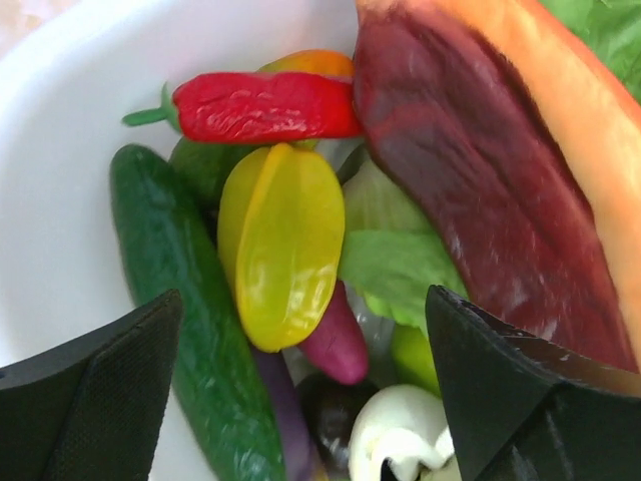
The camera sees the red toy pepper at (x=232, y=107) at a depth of 176 millimetres.
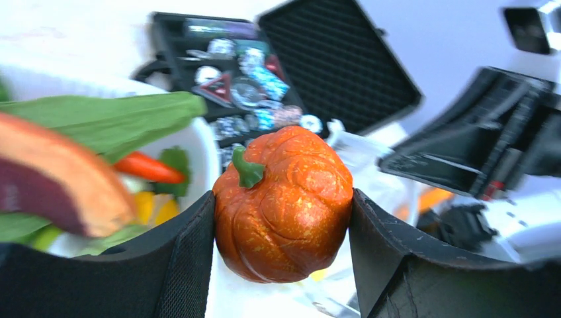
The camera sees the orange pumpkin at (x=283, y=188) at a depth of 120 millimetres.
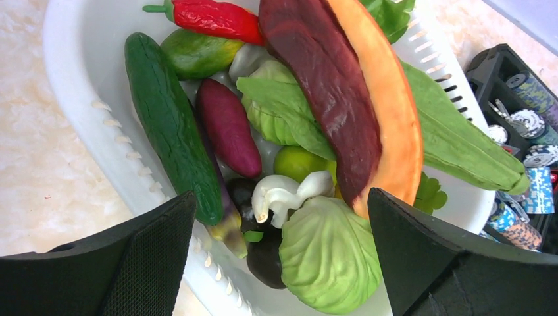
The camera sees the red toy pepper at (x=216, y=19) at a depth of 244 millimetres.
